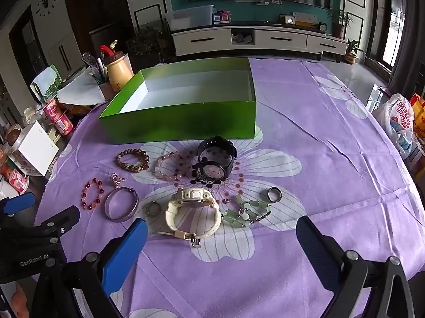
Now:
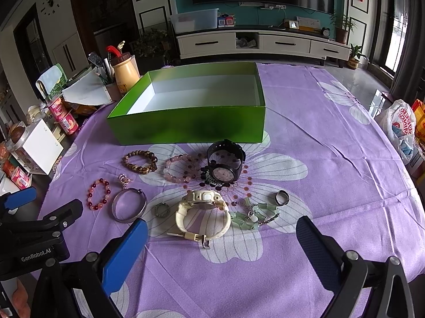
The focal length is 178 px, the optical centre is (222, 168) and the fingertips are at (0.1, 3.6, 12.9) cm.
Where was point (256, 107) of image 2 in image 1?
[247, 102]
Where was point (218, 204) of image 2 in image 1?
[208, 202]
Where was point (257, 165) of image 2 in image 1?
[249, 162]
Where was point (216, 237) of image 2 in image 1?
[206, 236]
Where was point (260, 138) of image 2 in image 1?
[252, 134]
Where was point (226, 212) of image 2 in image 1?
[216, 210]
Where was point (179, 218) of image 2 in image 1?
[169, 217]
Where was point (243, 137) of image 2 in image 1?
[235, 133]
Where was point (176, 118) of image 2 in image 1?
[168, 115]
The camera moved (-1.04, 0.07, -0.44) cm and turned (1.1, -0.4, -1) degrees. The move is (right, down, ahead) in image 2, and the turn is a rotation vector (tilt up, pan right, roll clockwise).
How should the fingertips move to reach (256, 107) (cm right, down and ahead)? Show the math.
Match in image 1: (247, 102)
Lens distortion: small
With the camera's turn undone = (247, 102) rotated by (-1.1, 0.4, 1) degrees = (249, 106)
Parallax in x = 249 - 256 = -7 px, too small to triangulate
Depth ≈ 23.6 cm
Right of the camera ≈ 4.7 cm
Down from the camera ≈ -8.6 cm
Offset = (right, down, depth) - fingertips = (4.7, -8.6, 23.6) - (0.1, 3.6, 12.9) = (4.6, -12.2, 10.7) cm
Between the fingers? no
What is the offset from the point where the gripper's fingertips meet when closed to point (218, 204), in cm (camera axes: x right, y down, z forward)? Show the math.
Match in image 1: (208, 202)
Lens distortion: small
With the camera's turn undone = (208, 202) rotated by (-1.1, 0.4, 1) degrees = (209, 205)
Parallax in x = 209 - 218 = -9 px, too small to triangulate
Depth ≈ 20.3 cm
Right of the camera ≈ -0.5 cm
Down from the camera ≈ 4.3 cm
Offset = (right, down, depth) - fingertips = (-0.5, 4.3, 20.3) - (0.1, 3.6, 12.9) = (-0.6, 0.7, 7.4) cm
Between the fingers? no
